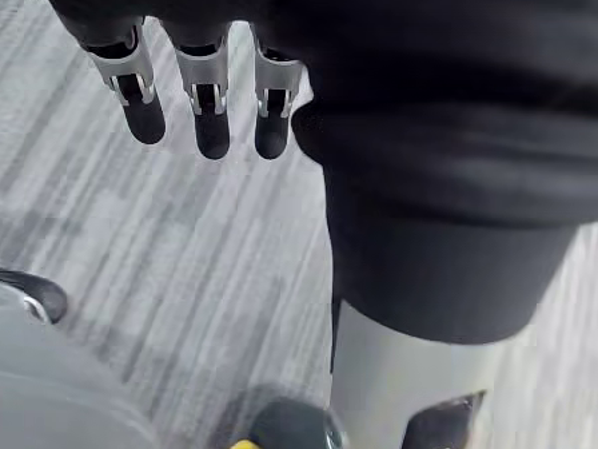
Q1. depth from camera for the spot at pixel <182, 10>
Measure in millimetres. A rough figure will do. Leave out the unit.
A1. 72

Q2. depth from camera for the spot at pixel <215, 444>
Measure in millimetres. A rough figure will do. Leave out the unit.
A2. 632

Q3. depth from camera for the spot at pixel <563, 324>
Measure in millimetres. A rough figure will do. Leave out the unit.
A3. 1077

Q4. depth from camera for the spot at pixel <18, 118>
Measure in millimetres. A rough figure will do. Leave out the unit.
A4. 530

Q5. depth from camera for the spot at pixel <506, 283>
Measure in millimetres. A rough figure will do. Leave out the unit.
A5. 65

